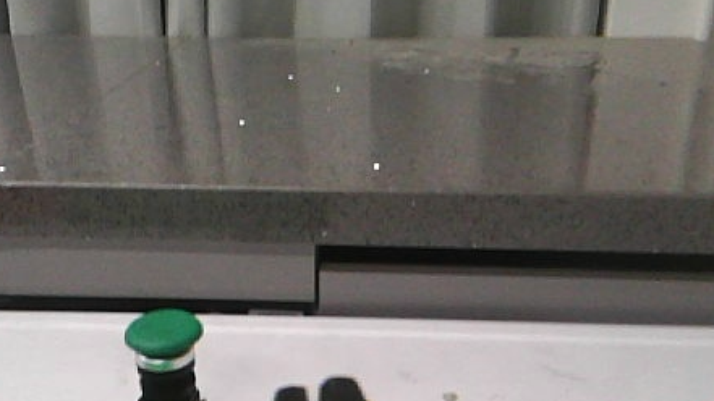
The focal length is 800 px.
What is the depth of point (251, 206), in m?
0.53
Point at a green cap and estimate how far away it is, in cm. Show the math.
Location: (164, 333)
Opposite edges: (125, 333), (201, 333)
Apparent size = 201 - 125 = 76 px
Physical size ~ 3.7 cm
Distance from the camera = focal length * physical size / apparent size = 800 * 3.7 / 76 = 38.9 cm
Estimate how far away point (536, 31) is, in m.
1.01
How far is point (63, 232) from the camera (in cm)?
54.3
